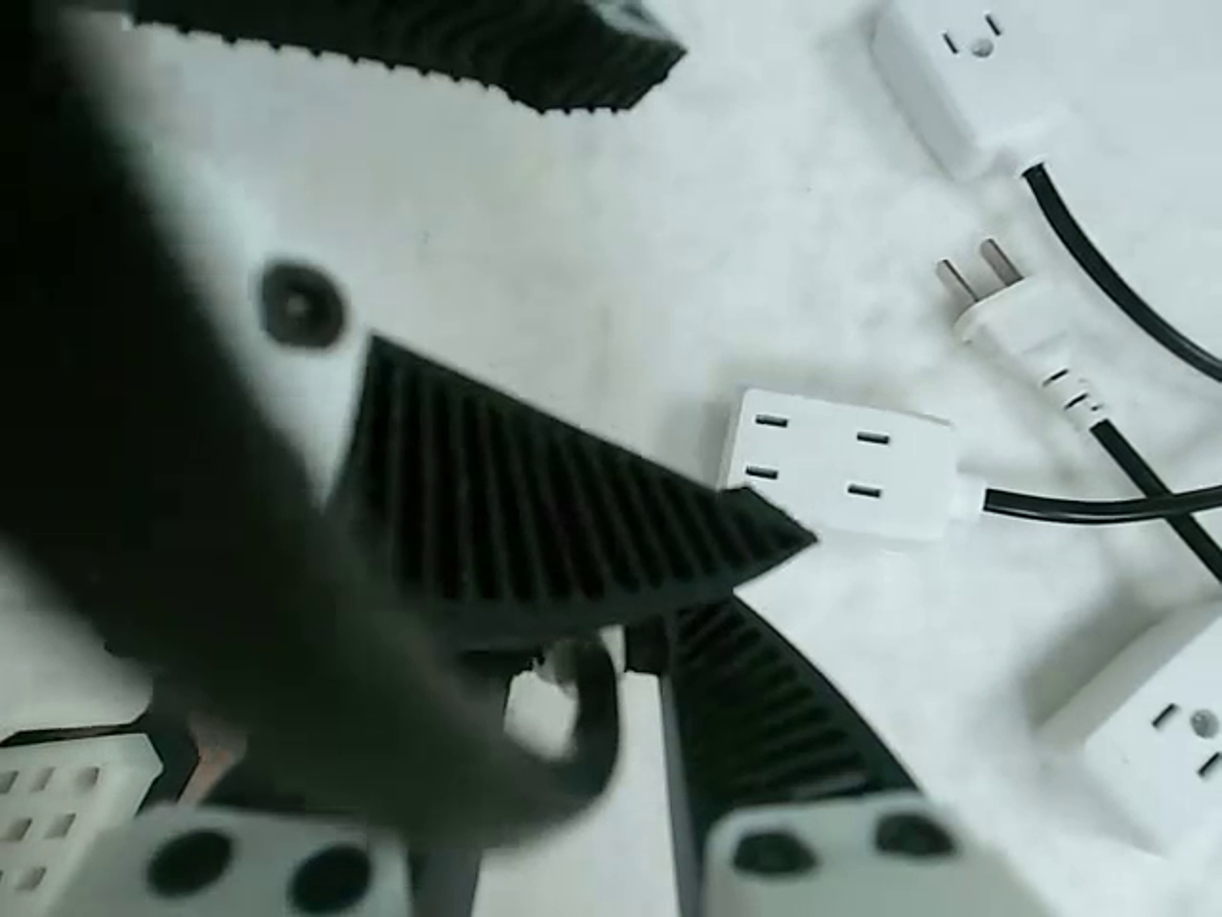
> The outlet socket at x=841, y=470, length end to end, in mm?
49
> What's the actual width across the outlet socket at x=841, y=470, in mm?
28
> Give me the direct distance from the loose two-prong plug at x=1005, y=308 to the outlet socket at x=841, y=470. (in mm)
62
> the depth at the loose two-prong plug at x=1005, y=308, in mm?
205
